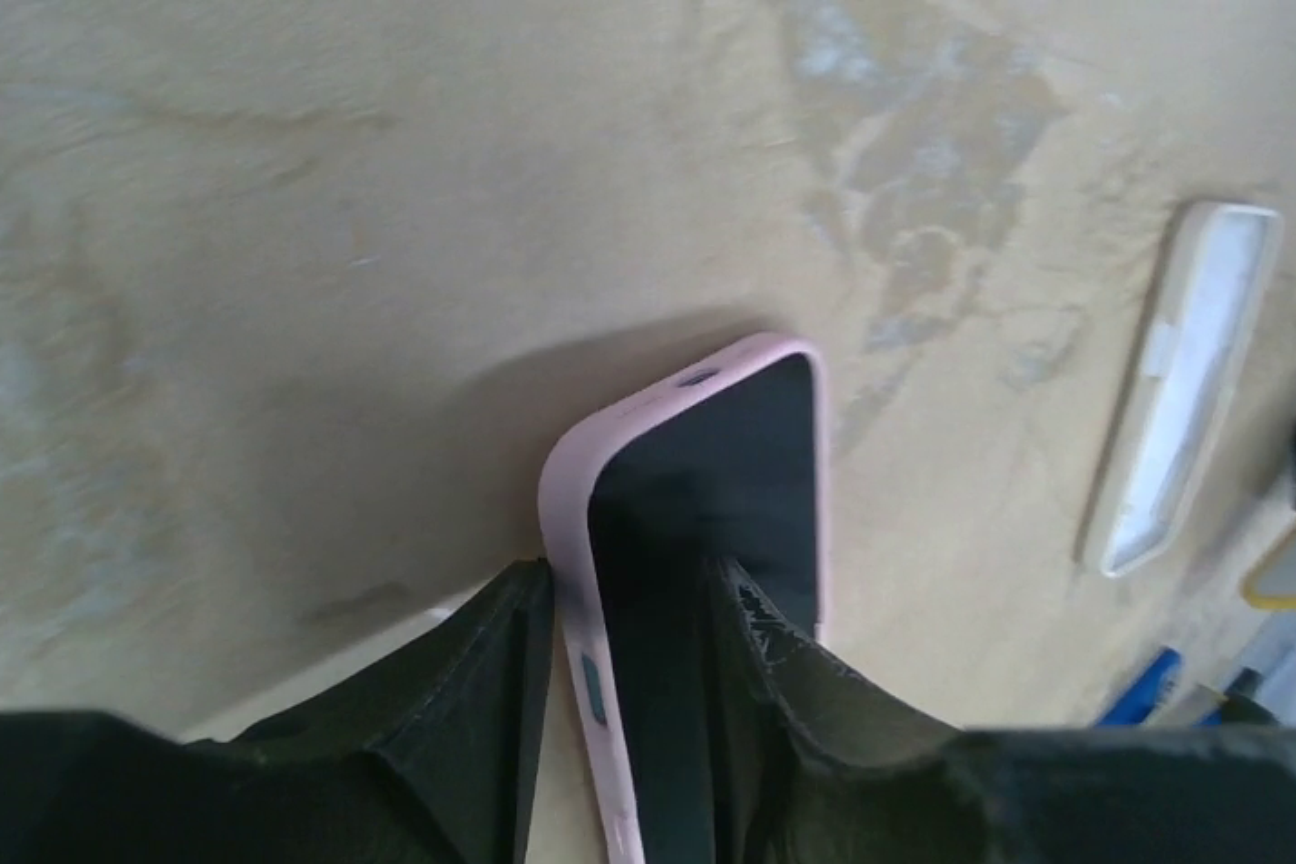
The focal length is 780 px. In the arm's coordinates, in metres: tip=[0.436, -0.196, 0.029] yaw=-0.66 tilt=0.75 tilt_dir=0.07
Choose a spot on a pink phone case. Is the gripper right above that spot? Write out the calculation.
Pink phone case: pixel (606, 433)
Going straight down, the gripper lands at: (627, 573)
Gap right in the image ≈ -0.001 m
Gap up in the image ≈ 0.027 m
Image right, in the arm's axes = (cos(yaw), sin(yaw)) = (cos(-0.66), sin(-0.66)) = (0.790, -0.613)
Image up, in the arm's axes = (-sin(yaw), cos(yaw)) = (0.613, 0.790)
Move = gap right * image right + gap up * image up = -0.001 * (0.790, -0.613) + 0.027 * (0.613, 0.790) = (0.016, 0.022) m
New position = tip + move = (0.436, -0.196) + (0.016, 0.022) = (0.452, -0.174) m
Distance to move = sqrt(0.016^2 + 0.022^2) = 0.027 m
Lined up (within 0.02 m)? 0.027 >= 0.02, so no
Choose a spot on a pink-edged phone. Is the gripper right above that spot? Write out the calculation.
Pink-edged phone: pixel (686, 475)
Going straight down, the gripper lands at: (627, 573)
Gap right in the image ≈ 0.014 m
Gap up in the image ≈ 0.017 m
Image right, in the arm's axes = (cos(yaw), sin(yaw)) = (cos(-0.66), sin(-0.66)) = (0.790, -0.613)
Image up, in the arm's axes = (-sin(yaw), cos(yaw)) = (0.613, 0.790)
Move = gap right * image right + gap up * image up = 0.014 * (0.790, -0.613) + 0.017 * (0.613, 0.790) = (0.021, 0.005) m
New position = tip + move = (0.436, -0.196) + (0.021, 0.005) = (0.457, -0.191) m
Distance to move = sqrt(0.021^2 + 0.005^2) = 0.022 m
Lined up (within 0.02 m)? 0.022 >= 0.02, so no
